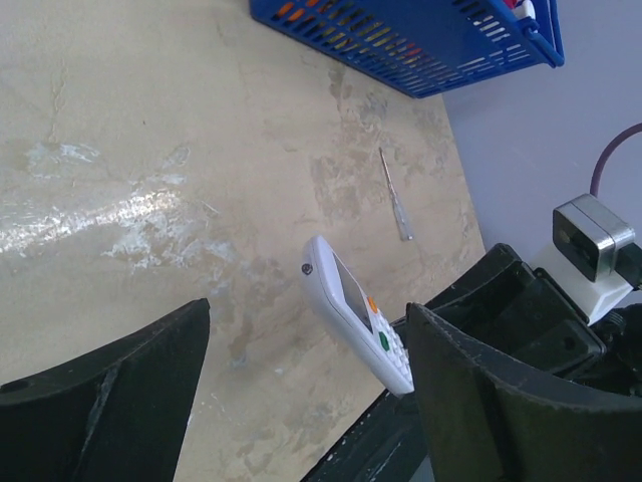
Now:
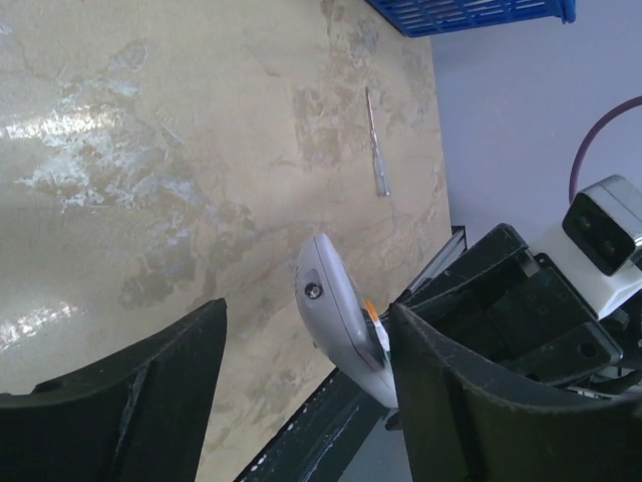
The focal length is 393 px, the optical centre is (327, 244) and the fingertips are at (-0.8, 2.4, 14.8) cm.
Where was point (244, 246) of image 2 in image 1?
[275, 293]
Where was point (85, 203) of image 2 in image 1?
[148, 265]
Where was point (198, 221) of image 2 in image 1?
[234, 274]
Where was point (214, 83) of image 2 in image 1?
[241, 165]
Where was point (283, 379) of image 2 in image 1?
[320, 411]
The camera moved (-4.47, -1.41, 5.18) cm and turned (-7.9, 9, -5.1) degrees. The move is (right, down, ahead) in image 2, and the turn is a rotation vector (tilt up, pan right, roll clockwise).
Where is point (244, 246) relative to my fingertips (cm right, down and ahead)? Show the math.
Same point in image 1: (275, 293)
Lens distortion: small
With the camera's turn undone = (275, 293) rotated by (7.9, -9, 5.1) degrees = (209, 232)
Parallax in x = 209 - 244 = -35 px
Pixels from centre = 209 - 327 = -118 px
Depth = (focal length * move right - pixels from centre * move ahead) / parallax = (393 * (-4.47) - (-118) * 5.18) / (-35) = (-1756.71 - (-611.24)) / (-35) = -1145.47 / (-35) = 32.7 cm
Right of the camera = (x - centre x) * depth / focal length = (244 - 327) * 32.7 / 393 = -6.9 cm
Down from the camera = (y - centre y) * depth / focal length = (246 - 244) * 32.7 / 393 = 0.2 cm
From the fingertips = (right, down, depth) - fingertips = (-6.9, 0.2, 32.7) - (-0.8, 2.4, 14.8) = (-6.1, -2.2, 17.9) cm
Would the fingertips close on that exact spot? no
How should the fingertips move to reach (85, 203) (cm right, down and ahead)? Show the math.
Same point in image 1: (148, 265)
Lens distortion: small
With the camera's turn undone = (148, 265) rotated by (7.9, -9, 5.1) degrees = (67, 190)
Parallax in x = 67 - 85 = -18 px
Pixels from centre = 67 - 327 = -260 px
Depth = (focal length * move right - pixels from centre * move ahead) / parallax = (393 * (-4.47) - (-260) * 5.18) / (-18) = (-1756.71 - (-1346.8)) / (-18) = -409.91 / (-18) = 22.8 cm
Right of the camera ≈ -14.2 cm
Down from the camera ≈ -2.4 cm
From the fingertips = (right, down, depth) - fingertips = (-14.2, -2.4, 22.8) - (-0.8, 2.4, 14.8) = (-13.4, -4.8, 8.0) cm
Would the fingertips close on that exact spot? no
